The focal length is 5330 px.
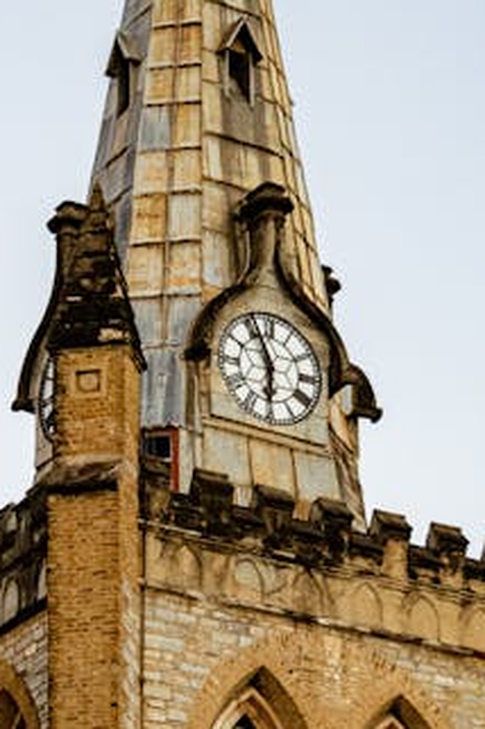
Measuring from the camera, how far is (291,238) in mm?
68310

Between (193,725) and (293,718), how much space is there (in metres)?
1.50

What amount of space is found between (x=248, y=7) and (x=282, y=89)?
117 cm

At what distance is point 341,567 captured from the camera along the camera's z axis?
211 ft

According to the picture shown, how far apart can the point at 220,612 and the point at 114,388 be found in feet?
9.80

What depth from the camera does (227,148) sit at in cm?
6893

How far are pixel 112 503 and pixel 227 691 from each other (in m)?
2.78

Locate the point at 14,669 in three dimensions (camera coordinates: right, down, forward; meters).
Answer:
(-2.70, 3.61, 63.16)

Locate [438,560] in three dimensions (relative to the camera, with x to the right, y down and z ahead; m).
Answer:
(2.39, 2.39, 65.13)

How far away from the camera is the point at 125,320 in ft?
207

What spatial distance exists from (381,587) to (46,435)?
4.94 meters

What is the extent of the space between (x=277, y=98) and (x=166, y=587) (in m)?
9.42

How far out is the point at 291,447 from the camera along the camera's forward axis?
6656cm

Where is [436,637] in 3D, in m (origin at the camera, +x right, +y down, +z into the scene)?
(2.35, 3.32, 64.76)

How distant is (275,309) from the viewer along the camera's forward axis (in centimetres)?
6725

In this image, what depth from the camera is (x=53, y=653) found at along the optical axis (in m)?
61.3

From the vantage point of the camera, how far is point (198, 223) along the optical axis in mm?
67997

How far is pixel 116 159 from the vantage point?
69246 mm
